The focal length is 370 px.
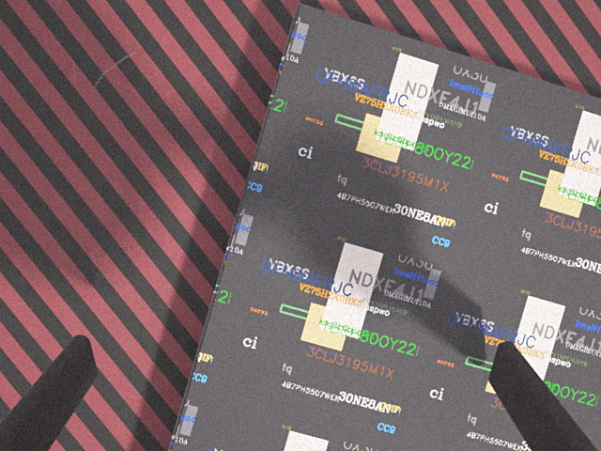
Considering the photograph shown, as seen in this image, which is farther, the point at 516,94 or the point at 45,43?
the point at 45,43

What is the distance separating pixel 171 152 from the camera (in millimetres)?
126

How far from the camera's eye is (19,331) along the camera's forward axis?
0.409ft

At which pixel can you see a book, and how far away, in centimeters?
(401, 254), 10.2 centimeters

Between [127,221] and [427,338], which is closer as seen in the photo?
[427,338]

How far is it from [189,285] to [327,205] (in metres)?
0.059

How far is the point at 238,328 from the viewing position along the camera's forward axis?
100mm

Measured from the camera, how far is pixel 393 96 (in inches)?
3.98

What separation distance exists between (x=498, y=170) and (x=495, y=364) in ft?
0.171

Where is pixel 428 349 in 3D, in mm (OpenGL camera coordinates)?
(36, -35, -103)

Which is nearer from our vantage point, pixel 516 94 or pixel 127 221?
pixel 516 94

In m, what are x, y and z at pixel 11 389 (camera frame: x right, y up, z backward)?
(-0.099, -0.056, -0.125)

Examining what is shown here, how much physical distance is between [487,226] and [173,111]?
107mm

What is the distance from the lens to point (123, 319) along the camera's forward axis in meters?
0.126

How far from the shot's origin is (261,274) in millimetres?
100

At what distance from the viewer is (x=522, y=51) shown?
5.12 inches

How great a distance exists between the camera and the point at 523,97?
4.04 inches

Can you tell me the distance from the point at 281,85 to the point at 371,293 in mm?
62
